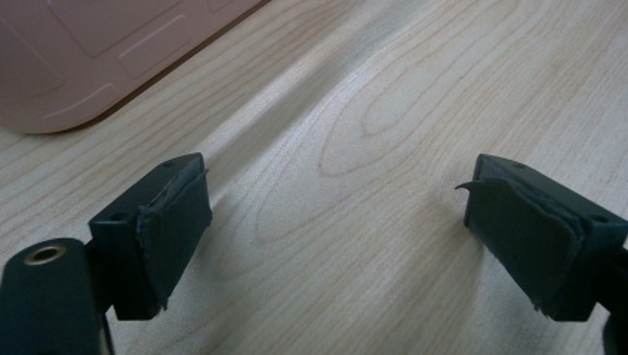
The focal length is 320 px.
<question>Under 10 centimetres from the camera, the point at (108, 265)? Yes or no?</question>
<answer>Yes.</answer>
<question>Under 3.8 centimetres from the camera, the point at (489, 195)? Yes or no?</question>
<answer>No.</answer>
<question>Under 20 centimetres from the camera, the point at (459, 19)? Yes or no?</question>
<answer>Yes.</answer>
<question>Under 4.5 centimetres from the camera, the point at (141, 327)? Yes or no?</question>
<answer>No.</answer>
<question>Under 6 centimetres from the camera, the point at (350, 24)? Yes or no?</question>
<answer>No.</answer>
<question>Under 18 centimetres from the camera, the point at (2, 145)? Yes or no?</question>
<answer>Yes.</answer>
